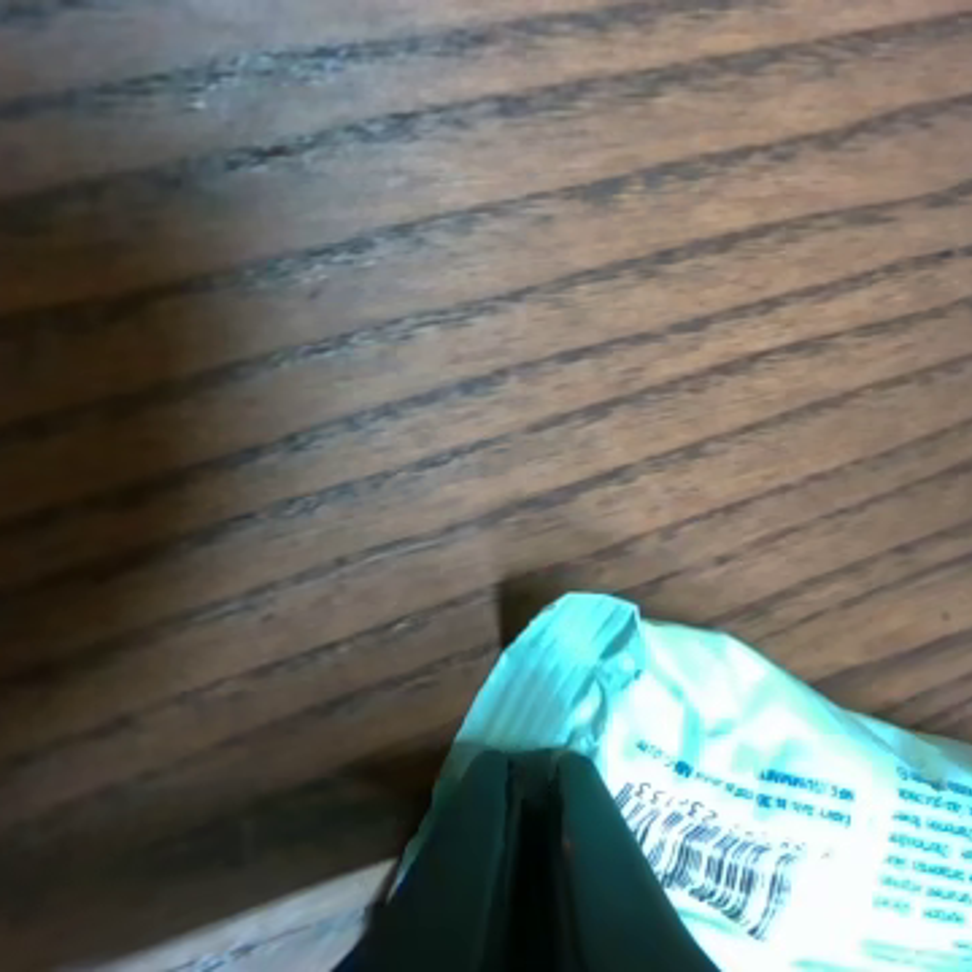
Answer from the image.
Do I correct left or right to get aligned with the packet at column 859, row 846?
right
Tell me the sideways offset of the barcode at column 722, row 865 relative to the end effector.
right 2.3cm
